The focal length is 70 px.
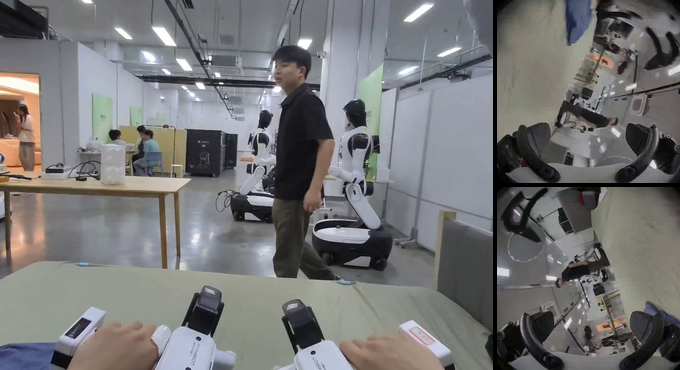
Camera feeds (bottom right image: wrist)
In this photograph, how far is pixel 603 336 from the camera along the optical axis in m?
5.451

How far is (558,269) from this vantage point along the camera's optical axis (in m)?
6.200

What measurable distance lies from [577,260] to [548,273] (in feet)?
17.116

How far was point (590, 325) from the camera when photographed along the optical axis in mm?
6310

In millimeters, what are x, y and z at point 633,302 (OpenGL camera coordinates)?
(489, -268, -598)

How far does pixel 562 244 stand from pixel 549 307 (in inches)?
119.72

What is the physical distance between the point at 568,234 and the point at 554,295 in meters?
5.777

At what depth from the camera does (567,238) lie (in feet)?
8.065

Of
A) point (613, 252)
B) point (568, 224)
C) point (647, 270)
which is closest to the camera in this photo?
point (647, 270)

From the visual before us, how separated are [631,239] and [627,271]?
30.7 centimetres

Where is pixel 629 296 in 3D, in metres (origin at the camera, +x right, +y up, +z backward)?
(0.475, -0.207, -0.670)

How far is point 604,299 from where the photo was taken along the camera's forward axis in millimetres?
1768

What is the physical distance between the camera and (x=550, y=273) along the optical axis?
619.4cm

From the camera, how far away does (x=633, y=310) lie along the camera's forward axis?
0.637 meters

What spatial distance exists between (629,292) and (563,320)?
4.690m

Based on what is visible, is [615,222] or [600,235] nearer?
[615,222]

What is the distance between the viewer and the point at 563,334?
4.119m

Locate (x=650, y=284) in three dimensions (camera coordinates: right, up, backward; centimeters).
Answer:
(37.1, -3.3, -29.5)

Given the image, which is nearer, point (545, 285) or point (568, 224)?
point (568, 224)

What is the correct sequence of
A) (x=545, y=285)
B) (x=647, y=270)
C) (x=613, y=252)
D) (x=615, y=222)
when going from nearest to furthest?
(x=647, y=270)
(x=615, y=222)
(x=613, y=252)
(x=545, y=285)

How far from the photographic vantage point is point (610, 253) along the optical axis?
0.823 meters

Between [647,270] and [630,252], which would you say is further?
[630,252]

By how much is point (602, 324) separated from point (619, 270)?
25.054 feet
